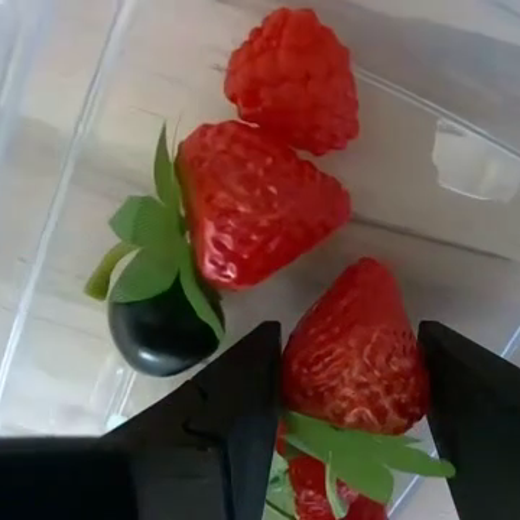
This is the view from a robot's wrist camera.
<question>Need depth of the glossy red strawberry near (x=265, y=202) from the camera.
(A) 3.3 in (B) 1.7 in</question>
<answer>(A)</answer>
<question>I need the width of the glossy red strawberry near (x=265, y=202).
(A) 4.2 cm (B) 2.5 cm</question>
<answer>(B)</answer>
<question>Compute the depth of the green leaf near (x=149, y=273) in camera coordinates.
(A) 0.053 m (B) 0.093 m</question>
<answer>(B)</answer>
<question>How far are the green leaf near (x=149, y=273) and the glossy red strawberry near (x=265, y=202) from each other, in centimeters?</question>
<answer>2.8 cm</answer>
